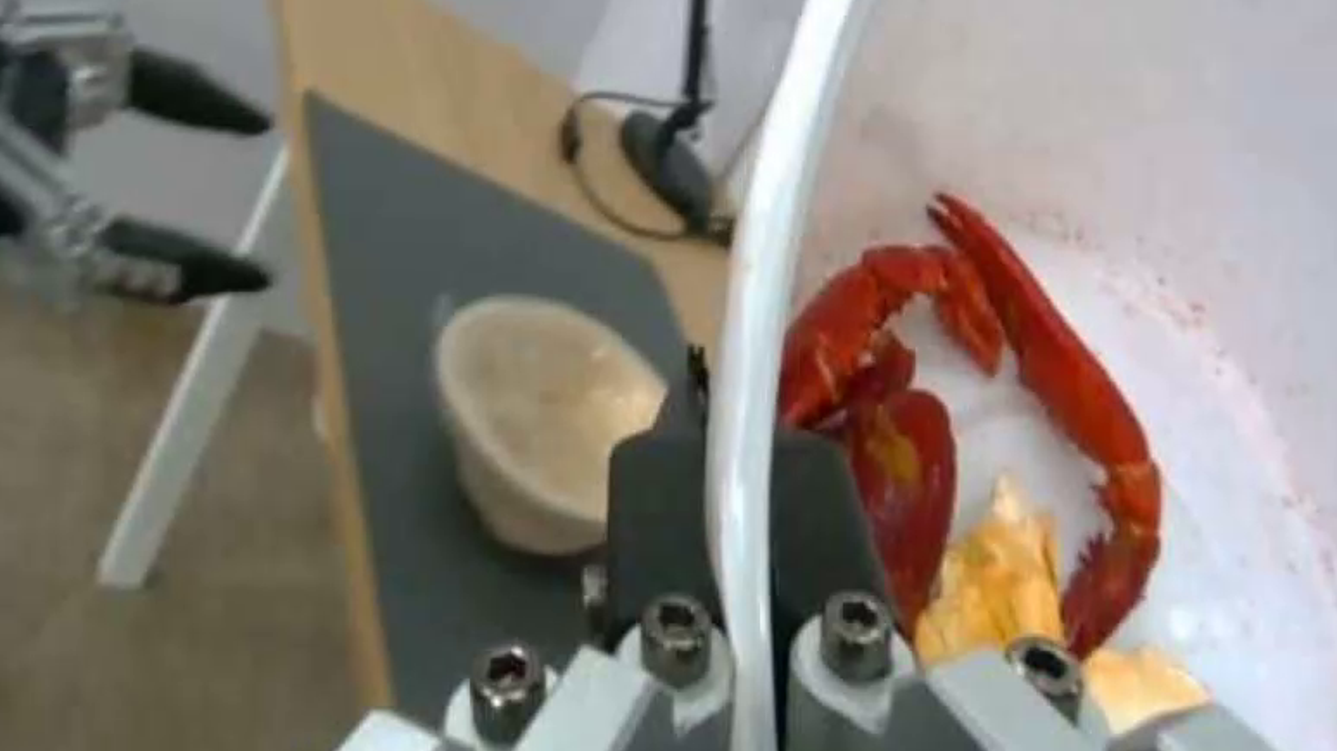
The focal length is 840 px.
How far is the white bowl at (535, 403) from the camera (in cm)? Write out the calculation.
Actual span: about 15.2 cm
Edge pixels: (484, 523), (575, 310)
Span in pixels = sqrt((575 - 484)^2 + (523 - 310)^2) = 232 px
Depth = focal length * actual span / span in pixels = 840 * 15.2 / 232 = 55.0 cm
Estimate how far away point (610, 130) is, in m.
1.074
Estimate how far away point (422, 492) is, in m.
0.546
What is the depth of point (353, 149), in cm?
68.5
